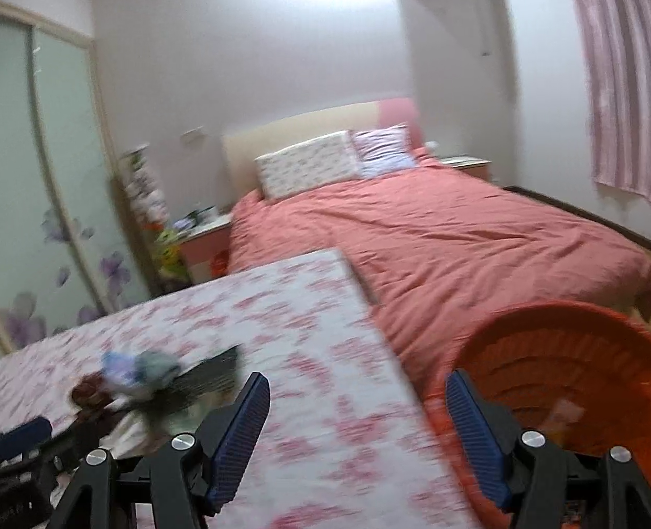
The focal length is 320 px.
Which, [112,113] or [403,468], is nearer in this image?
[403,468]

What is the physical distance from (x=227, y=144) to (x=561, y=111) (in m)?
2.624

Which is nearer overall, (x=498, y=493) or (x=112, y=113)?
(x=498, y=493)

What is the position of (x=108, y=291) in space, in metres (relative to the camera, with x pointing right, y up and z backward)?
(-1.309, -0.127, -1.619)

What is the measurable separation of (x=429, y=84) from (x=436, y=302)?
7.491 ft

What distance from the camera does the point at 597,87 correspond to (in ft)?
4.696

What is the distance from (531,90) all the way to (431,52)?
3.134ft

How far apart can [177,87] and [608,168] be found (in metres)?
3.160

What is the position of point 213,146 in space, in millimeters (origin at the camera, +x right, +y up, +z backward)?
(-823, 867, -2155)

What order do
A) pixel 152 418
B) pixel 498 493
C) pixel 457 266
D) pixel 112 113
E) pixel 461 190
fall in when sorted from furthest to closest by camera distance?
pixel 112 113
pixel 461 190
pixel 457 266
pixel 152 418
pixel 498 493

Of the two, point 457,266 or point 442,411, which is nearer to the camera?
point 442,411

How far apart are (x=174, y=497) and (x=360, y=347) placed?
0.271 m

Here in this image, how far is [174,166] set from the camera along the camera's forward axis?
7.010 ft

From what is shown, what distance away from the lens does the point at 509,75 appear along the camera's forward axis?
230.7cm

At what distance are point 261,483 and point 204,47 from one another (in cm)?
255.6

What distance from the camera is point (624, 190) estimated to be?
1531 millimetres

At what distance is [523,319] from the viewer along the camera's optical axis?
0.311 metres

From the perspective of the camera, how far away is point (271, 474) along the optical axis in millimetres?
202

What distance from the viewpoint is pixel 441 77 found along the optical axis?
2.273m

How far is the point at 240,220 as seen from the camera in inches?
72.90

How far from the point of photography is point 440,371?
0.266 meters

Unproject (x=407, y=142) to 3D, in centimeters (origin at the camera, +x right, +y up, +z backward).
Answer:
(59.5, 93.3, -227.4)

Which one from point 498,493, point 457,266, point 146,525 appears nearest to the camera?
point 498,493
